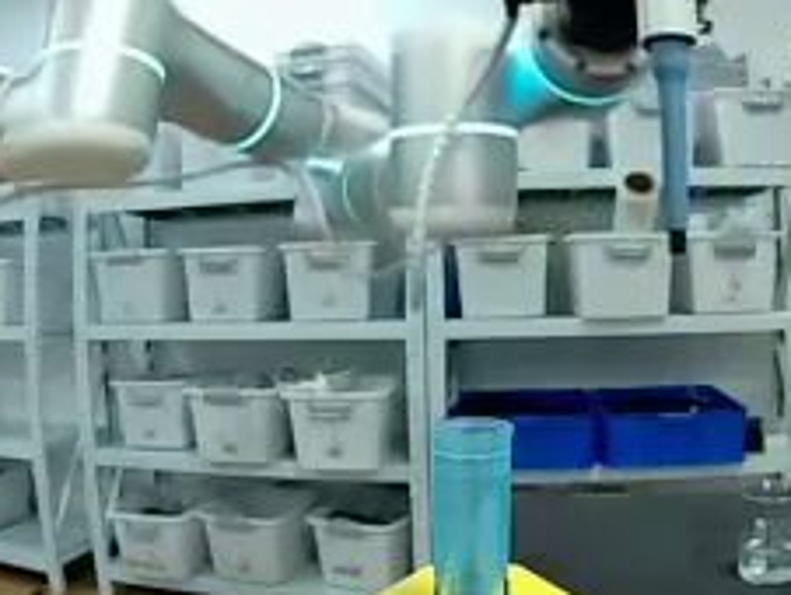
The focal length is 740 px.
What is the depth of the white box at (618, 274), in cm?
203.1
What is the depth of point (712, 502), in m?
0.874
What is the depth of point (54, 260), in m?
2.561
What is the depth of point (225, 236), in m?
2.657
